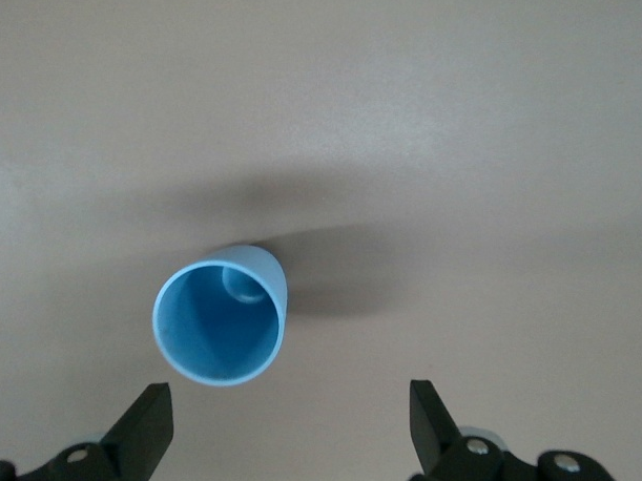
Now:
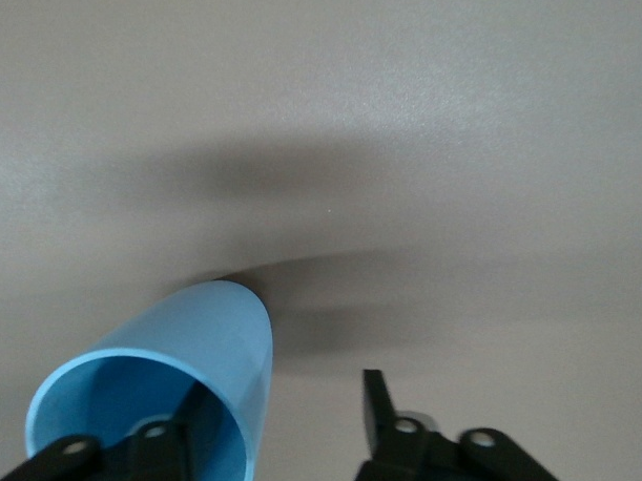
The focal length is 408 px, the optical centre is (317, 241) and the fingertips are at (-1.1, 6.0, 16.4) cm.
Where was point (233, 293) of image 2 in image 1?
[261, 251]
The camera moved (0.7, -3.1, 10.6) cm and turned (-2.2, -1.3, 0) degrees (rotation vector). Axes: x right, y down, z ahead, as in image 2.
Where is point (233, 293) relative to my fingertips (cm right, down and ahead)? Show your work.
Same point in image 1: (261, 251)
Lens distortion: small
Corrected for the turn = (261, 251) rotated by (2.2, 1.3, 0) degrees = (270, 235)
Shift in y = 235 - 293 = -58 px
Pixels from centre = 235 - 241 = -6 px
Depth = (focal length * move down - pixels from centre * move ahead) / shift = (408 * (-3.1) - (-6) * 10.6) / (-58) = (-1264.8 - (-63.6)) / (-58) = -1201.2 / (-58) = 20.7 cm
Right of the camera = (x - centre x) * depth / focal length = (233 - 317) * 20.7 / 408 = -4.3 cm
Down from the camera = (y - centre y) * depth / focal length = (293 - 241) * 20.7 / 408 = 2.6 cm
From the fingertips = (right, down, depth) - fingertips = (-4.3, 2.6, 20.7) - (-1.1, 6.0, 16.4) = (-3.2, -3.4, 4.3) cm
Between the fingers? no
